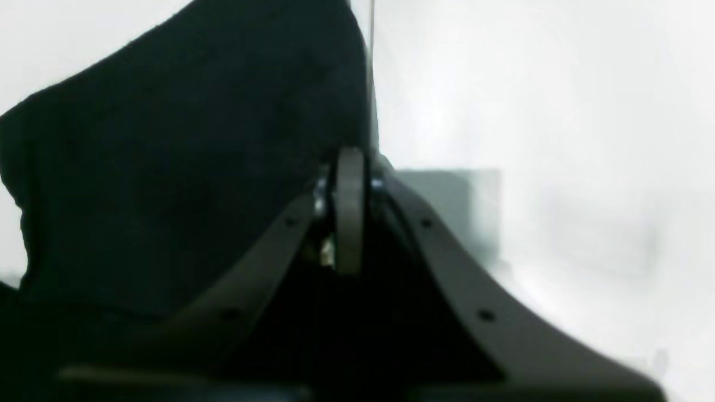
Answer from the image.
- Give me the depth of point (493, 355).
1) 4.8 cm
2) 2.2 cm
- 1
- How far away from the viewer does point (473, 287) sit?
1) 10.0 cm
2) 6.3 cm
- 2
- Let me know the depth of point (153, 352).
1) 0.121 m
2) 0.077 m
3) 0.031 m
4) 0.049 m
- 4
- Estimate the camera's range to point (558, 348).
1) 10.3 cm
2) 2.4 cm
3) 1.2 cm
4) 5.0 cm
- 4
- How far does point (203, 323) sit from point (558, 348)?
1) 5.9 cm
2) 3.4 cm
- 1
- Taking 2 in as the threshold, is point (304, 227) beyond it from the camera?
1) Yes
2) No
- 1
